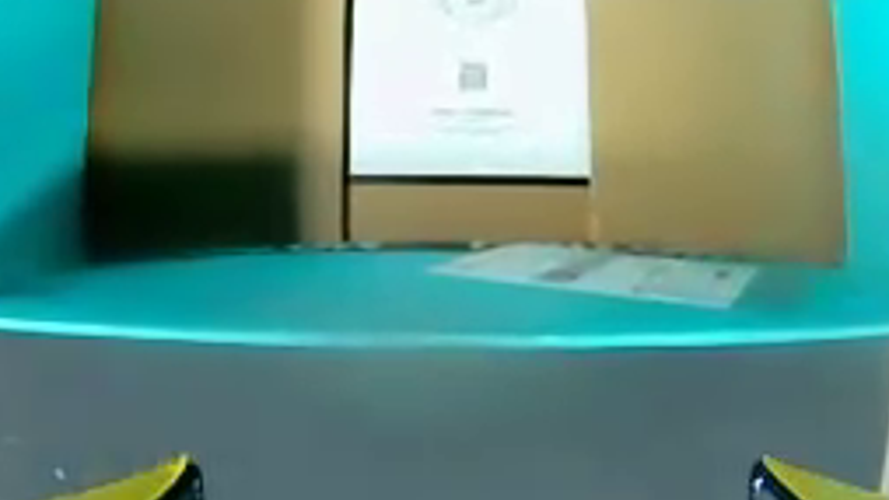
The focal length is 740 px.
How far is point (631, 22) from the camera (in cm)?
34.4
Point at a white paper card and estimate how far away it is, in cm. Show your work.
Pixel: (467, 61)
Edges: (351, 17), (586, 17)
Span in the image = 586 − 351 = 235 px
Real span ≈ 11.3 cm
Distance = focal length × real span / span in the image = 740 × 11.3 / 235 = 35.6 cm
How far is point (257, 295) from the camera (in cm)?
24.0
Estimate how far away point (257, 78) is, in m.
0.34
